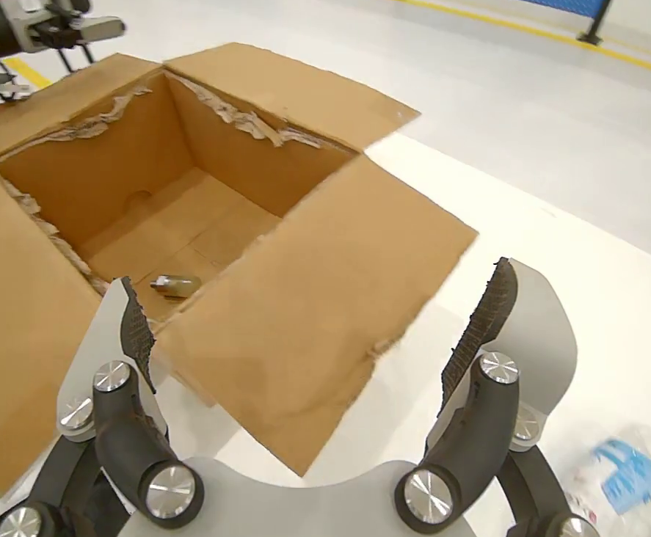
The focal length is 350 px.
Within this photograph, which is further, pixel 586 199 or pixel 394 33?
pixel 394 33

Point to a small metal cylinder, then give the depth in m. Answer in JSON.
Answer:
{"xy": [177, 285], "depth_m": 0.407}

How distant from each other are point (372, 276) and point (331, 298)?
3.6cm

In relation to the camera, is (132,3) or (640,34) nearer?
(640,34)

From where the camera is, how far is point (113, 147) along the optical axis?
0.427 meters

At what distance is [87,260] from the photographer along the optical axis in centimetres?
45.0

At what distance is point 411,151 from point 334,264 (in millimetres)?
374

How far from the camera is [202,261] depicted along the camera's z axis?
44.4 cm

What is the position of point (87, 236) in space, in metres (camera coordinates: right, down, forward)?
(-0.326, -0.040, 0.463)

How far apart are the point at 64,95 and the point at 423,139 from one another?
1.458m

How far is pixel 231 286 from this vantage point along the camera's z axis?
249 millimetres

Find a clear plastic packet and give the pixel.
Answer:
[622,487]

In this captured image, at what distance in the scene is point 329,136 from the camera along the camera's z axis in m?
0.334

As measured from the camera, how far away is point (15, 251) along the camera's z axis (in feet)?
0.893

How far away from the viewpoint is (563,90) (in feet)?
5.894

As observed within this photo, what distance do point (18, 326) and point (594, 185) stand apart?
5.828 feet

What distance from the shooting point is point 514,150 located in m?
1.534

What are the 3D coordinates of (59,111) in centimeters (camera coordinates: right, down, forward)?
(-31.0, -18.0, 38.5)

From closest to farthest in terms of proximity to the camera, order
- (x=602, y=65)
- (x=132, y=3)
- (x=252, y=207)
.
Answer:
(x=252, y=207), (x=602, y=65), (x=132, y=3)
